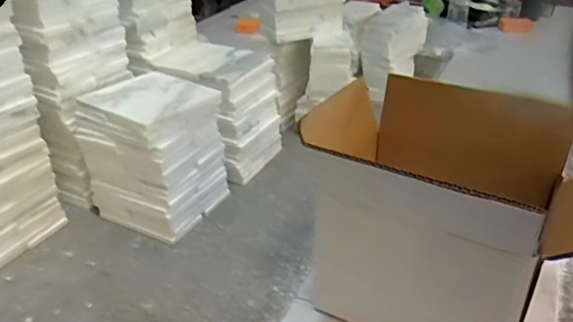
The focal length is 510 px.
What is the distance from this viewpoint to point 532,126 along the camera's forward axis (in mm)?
564

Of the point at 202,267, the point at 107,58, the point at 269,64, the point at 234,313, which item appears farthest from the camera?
the point at 269,64

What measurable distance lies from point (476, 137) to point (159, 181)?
43.7 centimetres

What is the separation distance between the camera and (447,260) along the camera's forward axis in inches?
20.06

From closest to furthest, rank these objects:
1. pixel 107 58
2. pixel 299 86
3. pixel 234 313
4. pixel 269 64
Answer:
pixel 234 313 → pixel 107 58 → pixel 269 64 → pixel 299 86

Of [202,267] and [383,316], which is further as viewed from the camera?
[202,267]

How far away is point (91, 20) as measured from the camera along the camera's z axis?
82.7 centimetres

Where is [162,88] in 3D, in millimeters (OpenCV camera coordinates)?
(-198, -116, 823)

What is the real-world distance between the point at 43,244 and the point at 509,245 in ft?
2.196

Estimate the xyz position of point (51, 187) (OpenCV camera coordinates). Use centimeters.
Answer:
(-36.9, 4.1, 80.8)

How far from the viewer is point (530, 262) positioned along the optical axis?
0.461 meters

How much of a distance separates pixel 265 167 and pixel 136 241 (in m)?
0.309

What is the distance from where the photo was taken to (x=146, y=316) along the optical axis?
2.176 feet

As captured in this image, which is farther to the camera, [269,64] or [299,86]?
[299,86]

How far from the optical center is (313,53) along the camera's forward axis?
1093 millimetres

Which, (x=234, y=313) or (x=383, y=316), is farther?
(x=234, y=313)

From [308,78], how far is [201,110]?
402 millimetres

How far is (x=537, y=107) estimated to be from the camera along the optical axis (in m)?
0.527

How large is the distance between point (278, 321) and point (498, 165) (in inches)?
13.19

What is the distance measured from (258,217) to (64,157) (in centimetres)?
33.1

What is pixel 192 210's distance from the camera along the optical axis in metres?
0.826

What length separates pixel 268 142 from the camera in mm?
1009

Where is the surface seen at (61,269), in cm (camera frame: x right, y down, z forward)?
(-32.7, 15.8, 74.8)
